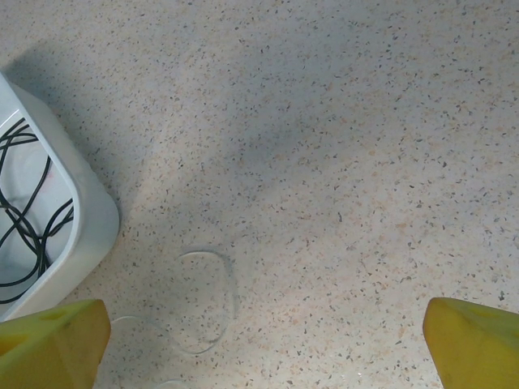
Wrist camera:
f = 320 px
gap fingertips the white tray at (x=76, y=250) - 21 centimeters
